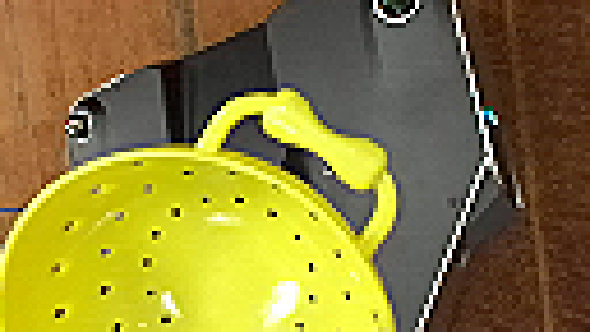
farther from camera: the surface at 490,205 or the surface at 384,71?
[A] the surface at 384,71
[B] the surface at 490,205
A
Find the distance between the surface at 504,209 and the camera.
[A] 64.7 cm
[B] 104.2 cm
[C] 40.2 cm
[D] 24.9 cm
C
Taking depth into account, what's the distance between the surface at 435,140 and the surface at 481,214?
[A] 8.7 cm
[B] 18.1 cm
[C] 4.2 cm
A
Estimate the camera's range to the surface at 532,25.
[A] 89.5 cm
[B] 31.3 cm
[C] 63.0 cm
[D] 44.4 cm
C
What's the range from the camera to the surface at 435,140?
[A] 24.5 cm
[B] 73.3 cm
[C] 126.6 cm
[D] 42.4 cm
D
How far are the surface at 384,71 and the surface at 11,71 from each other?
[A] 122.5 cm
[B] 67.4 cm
A
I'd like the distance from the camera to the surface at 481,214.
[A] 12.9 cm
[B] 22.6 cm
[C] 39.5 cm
C
